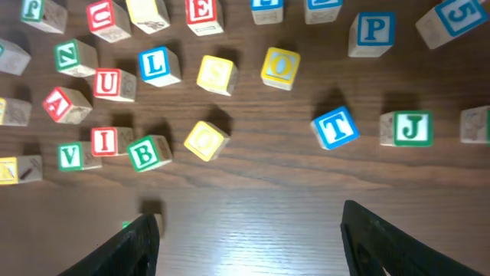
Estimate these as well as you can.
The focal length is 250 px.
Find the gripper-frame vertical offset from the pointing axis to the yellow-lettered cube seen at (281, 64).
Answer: up by 1.5 inches
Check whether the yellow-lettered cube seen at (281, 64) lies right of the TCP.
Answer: yes
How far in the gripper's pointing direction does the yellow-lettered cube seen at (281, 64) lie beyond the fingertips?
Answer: roughly 6.4 inches
